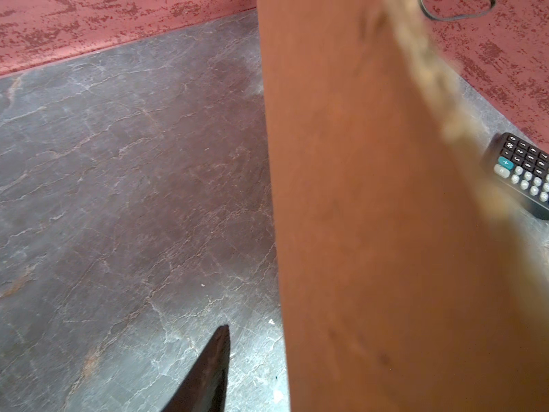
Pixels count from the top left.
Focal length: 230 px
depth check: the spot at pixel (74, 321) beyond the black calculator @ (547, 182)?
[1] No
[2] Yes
1
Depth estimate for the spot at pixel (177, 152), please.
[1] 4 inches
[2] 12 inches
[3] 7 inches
2
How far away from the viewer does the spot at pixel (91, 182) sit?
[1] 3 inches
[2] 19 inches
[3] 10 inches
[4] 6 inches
3
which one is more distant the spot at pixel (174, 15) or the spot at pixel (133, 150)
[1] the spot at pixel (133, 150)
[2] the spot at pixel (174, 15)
2
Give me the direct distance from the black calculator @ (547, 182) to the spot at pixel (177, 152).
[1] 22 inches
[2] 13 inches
1
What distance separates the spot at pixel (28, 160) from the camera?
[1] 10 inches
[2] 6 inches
1
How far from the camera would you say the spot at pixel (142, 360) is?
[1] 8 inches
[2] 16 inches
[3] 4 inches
1
